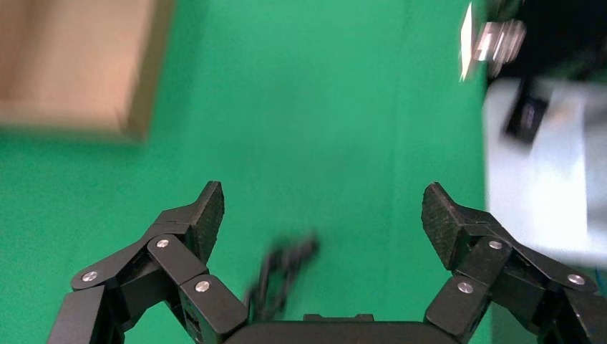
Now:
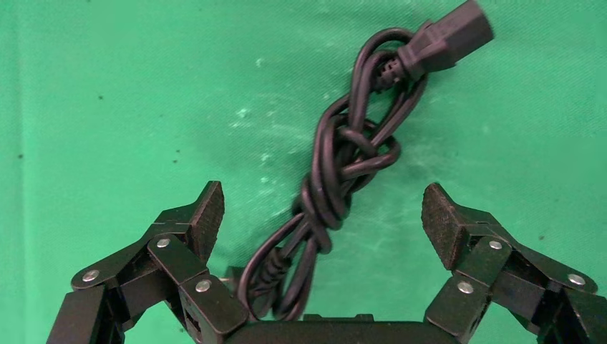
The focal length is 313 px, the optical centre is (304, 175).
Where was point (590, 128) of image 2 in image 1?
[394, 266]
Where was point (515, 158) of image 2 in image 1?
[358, 284]
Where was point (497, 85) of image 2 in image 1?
[342, 246]
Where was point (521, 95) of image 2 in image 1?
[355, 250]
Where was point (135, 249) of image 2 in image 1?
on the gripper
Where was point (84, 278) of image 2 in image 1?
on the gripper
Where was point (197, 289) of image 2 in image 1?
on the gripper
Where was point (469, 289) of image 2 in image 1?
on the gripper
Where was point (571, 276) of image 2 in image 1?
on the gripper
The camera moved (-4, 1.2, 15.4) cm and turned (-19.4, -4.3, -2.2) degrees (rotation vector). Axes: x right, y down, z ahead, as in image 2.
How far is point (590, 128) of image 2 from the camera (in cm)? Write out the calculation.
Same point in image 1: (394, 266)
Lens distortion: small
With the camera's turn undone = (394, 266) rotated by (19.4, 4.3, 2.2) degrees = (414, 162)
Parallax in x = 414 − 590 = -176 px
Pixels from centre = 414 − 304 = 110 px
Depth = (focal length × move right − pixels from centre × move ahead) ÷ parallax = (313 × (-4) − 110 × 15.4) ÷ (-176) = (-1252 − 1694) ÷ (-176) = -2946 ÷ (-176) = 16.7 cm
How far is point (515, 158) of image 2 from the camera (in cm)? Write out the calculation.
Same point in image 1: (358, 284)
Lens distortion: small
With the camera's turn undone = (358, 284) rotated by (19.4, 4.3, 2.2) degrees = (377, 177)
Parallax in x = 377 − 515 = -138 px
Pixels from centre = 377 − 304 = 73 px
Depth = (focal length × move right − pixels from centre × move ahead) ÷ parallax = (313 × (-4) − 73 × 15.4) ÷ (-138) = (-1252 − 1124.2) ÷ (-138) = -2376.2 ÷ (-138) = 17.2 cm
